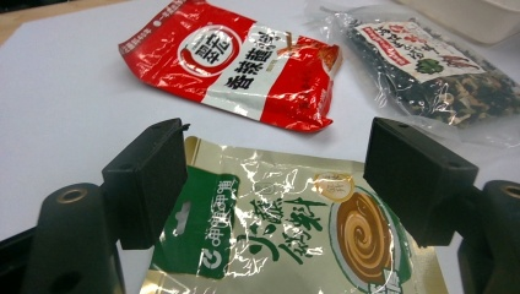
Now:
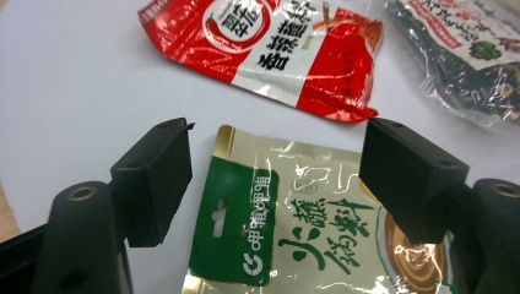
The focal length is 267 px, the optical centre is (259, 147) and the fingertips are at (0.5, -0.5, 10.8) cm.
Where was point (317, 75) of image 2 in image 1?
[277, 92]
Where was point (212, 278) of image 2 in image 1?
[173, 272]
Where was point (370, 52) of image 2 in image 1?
[327, 70]
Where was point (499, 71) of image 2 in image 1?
[440, 82]
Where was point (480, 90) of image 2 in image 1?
[425, 99]
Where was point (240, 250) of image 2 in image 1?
[201, 246]
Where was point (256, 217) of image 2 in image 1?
[217, 217]
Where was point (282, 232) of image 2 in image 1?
[241, 228]
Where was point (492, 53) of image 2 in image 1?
[435, 68]
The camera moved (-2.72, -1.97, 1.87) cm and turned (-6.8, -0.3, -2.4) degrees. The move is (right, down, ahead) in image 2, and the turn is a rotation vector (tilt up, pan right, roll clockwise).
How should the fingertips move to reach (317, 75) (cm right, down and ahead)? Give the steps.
In image 1: (277, 92)
Lens distortion: small
With the camera's turn undone = (277, 92) rotated by (6.8, 0.3, 2.4) degrees = (282, 59)
Parallax in x = 282 - 317 = -35 px
Pixels from centre = 282 - 259 = 23 px
Depth = (focal length * move right - pixels from centre * move ahead) / parallax = (267 * (-2.72) - 23 * 1.87) / (-35) = (-726.24 - 43.01) / (-35) = -769.25 / (-35) = 22.0 cm
Right of the camera = (x - centre x) * depth / focal length = (317 - 259) * 22.0 / 267 = 4.8 cm
Down from the camera = (y - centre y) * depth / focal length = (75 - 147) * 22.0 / 267 = -5.9 cm
Offset = (right, down, depth) - fingertips = (4.8, -5.9, 22.0) - (0.5, -0.5, 10.8) = (4.3, -5.4, 11.2) cm
Between the fingers? no
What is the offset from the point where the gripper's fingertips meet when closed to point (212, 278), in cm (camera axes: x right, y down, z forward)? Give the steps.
In image 1: (173, 272)
Lens distortion: small
With the camera's turn undone = (173, 272) rotated by (6.8, 0.3, 2.4) degrees = (174, 232)
Parallax in y = 232 - 278 = -46 px
Pixels from centre = 232 - 147 = 85 px
Depth = (focal length * move down - pixels from centre * move ahead) / parallax = (267 * (-1.97) - 85 * 1.87) / (-46) = (-525.99 - 158.95) / (-46) = -684.94 / (-46) = 14.9 cm
Right of the camera = (x - centre x) * depth / focal length = (212 - 259) * 14.9 / 267 = -2.6 cm
Down from the camera = (y - centre y) * depth / focal length = (278 - 147) * 14.9 / 267 = 7.3 cm
Offset = (right, down, depth) - fingertips = (-2.6, 7.3, 14.9) - (0.5, -0.5, 10.8) = (-3.1, 7.8, 4.1) cm
Between the fingers? no
